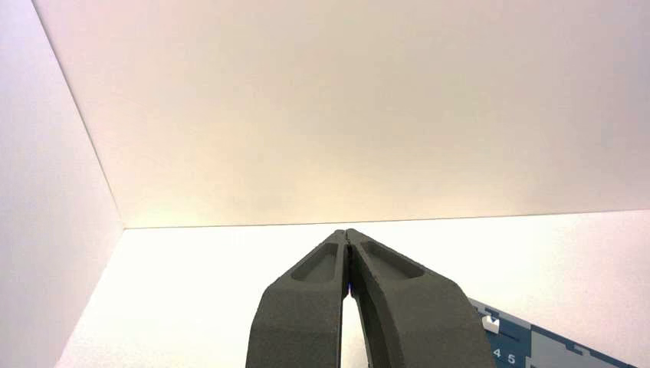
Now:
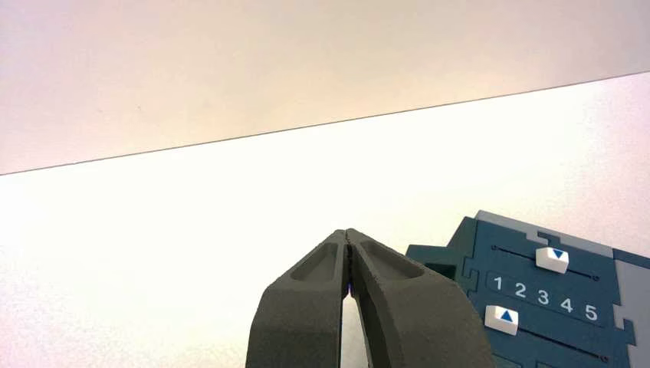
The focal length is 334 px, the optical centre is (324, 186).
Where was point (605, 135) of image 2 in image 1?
[554, 254]
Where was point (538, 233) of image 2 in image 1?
[485, 308]
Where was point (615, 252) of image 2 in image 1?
[532, 326]
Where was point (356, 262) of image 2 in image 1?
on the gripper
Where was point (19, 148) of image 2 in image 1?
[148, 212]
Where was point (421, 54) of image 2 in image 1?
[422, 184]
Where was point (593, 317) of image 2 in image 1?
[513, 362]
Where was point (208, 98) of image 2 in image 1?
[279, 196]
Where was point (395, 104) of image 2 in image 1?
[403, 214]
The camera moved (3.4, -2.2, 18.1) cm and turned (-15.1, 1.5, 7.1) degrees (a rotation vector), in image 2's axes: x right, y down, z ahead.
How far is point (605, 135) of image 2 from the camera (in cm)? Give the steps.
Same point in image 1: (554, 254)
Lens distortion: small
Corrected for the turn = (554, 254) rotated by (15.1, -1.5, -7.1) degrees = (541, 137)
Parallax in x = 541 - 605 = -64 px
Pixels from centre = 541 - 324 = 217 px
Depth = (focal length × move right - pixels from centre × move ahead) / parallax = (334 × 3.4 - 217 × 18.1) / (-64) = (1135.6 - 3927.7) / (-64) = -2792.1 / (-64) = 43.6 cm
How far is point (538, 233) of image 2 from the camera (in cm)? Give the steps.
Same point in image 1: (485, 308)
Lens distortion: small
Corrected for the turn = (485, 308) rotated by (15.1, -1.5, -7.1) degrees = (474, 196)
Parallax in x = 474 - 538 = -64 px
Pixels from centre = 474 - 324 = 150 px
Depth = (focal length × move right - pixels from centre × move ahead) / parallax = (334 × 3.4 - 150 × 18.1) / (-64) = (1135.6 - 2715) / (-64) = -1579.4 / (-64) = 24.7 cm
